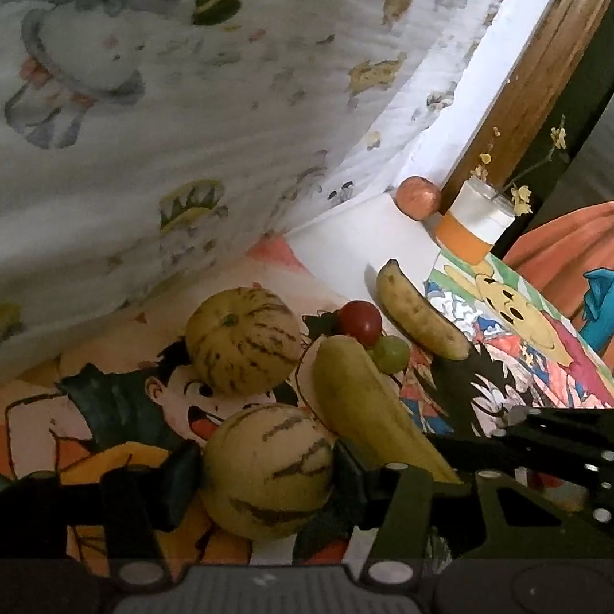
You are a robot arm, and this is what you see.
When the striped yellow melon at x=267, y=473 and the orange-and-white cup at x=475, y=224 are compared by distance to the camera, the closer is the striped yellow melon.
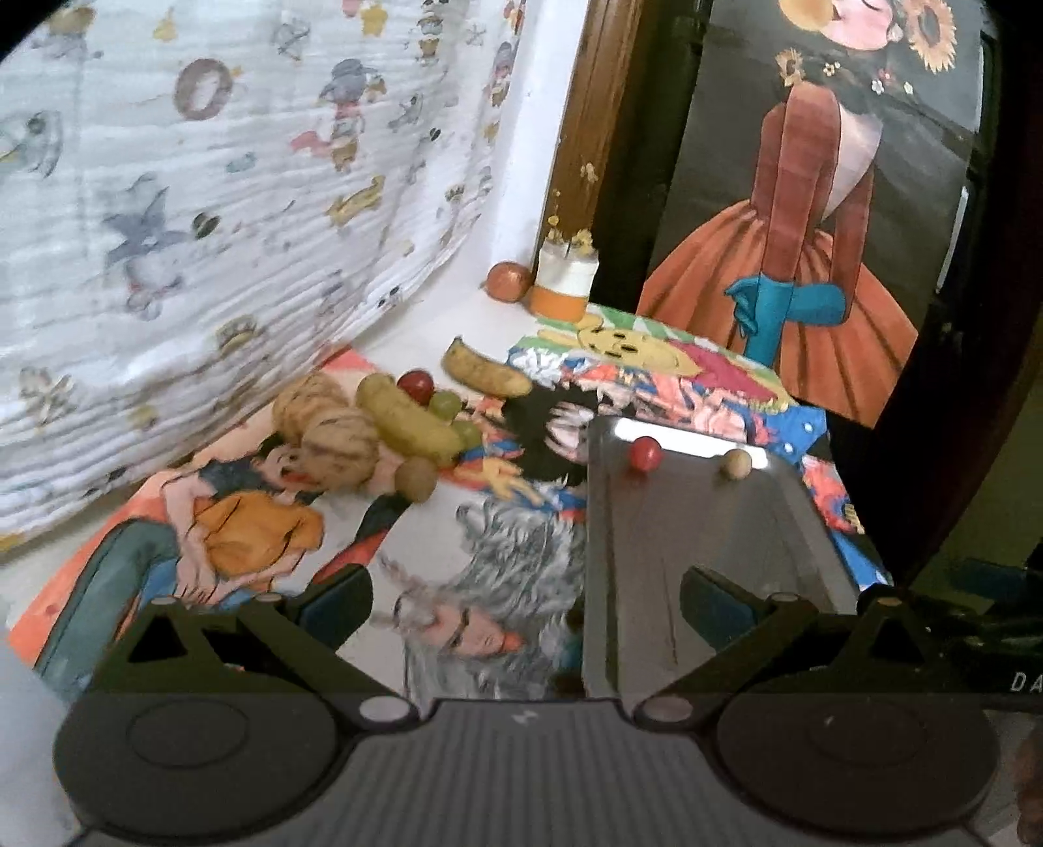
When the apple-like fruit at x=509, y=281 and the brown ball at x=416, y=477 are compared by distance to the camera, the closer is the brown ball.
